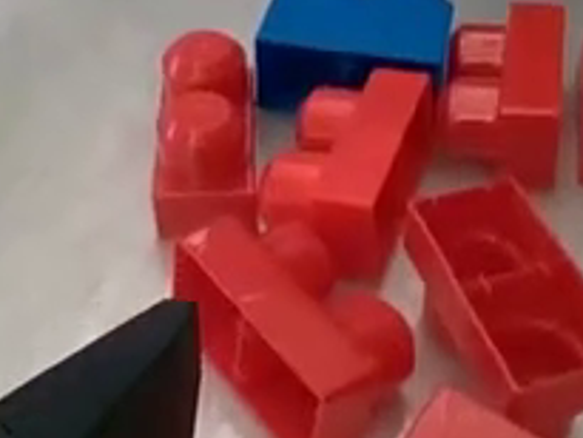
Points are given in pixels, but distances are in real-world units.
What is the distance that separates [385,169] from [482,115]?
1.90 inches

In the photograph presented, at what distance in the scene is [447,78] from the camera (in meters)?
0.308

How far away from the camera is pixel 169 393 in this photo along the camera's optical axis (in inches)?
3.61

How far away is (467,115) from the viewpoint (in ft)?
0.950

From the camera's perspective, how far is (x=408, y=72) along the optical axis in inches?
11.39

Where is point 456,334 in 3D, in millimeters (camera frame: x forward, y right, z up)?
(224, 40, -28)

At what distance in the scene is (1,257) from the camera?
282mm

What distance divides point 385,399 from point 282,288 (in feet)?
0.139

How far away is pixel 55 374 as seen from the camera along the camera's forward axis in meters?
0.084

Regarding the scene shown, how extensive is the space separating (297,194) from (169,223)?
0.147 feet

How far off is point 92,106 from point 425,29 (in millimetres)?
122

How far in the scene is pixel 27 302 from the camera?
0.271m

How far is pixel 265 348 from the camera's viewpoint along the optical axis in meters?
0.229

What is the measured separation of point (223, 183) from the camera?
0.275 m

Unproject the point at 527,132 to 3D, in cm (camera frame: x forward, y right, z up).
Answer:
(28.4, 7.3, 2.7)

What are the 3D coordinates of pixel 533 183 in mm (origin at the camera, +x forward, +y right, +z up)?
(297, 78, 12)
